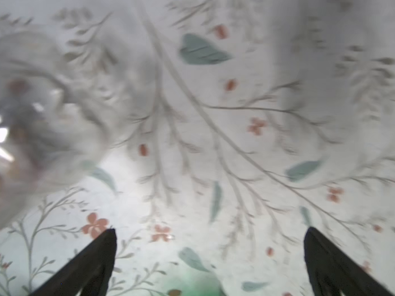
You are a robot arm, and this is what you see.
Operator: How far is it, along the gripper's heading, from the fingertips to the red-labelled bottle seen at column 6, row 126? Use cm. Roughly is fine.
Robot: 4 centimeters
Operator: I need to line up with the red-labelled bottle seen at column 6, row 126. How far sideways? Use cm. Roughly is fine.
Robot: left by 12 centimeters
